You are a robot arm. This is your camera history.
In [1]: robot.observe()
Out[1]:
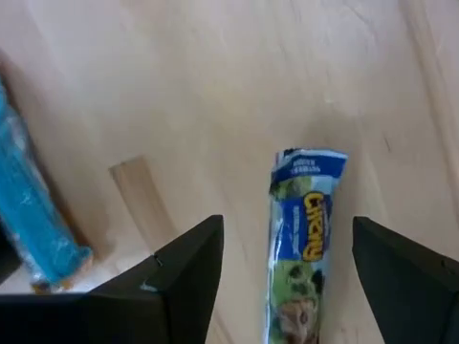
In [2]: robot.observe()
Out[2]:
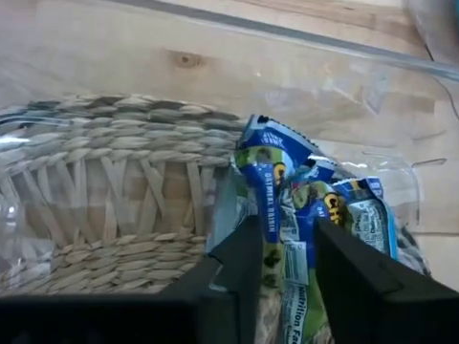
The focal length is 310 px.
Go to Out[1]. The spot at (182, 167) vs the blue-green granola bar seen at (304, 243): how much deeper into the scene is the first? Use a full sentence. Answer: How much farther the spot at (182, 167) is than the blue-green granola bar seen at (304, 243) from the camera: 0.033 m.
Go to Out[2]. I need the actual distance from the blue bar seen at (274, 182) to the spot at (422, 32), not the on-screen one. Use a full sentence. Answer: A string stretched from the blue bar seen at (274, 182) to the spot at (422, 32) would measure 0.160 m.
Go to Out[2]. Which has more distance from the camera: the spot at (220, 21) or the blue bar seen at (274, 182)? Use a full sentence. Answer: Depth comparison of the blue bar seen at (274, 182) and the spot at (220, 21): the farther is the spot at (220, 21).
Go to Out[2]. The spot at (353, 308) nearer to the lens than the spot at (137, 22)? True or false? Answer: True
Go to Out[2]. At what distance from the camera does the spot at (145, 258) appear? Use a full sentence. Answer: The z-distance from the camera to the spot at (145, 258) is 0.147 m.
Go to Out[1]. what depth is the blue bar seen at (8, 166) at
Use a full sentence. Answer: Seen from the camera, the blue bar seen at (8, 166) lies at a depth of 0.165 m.
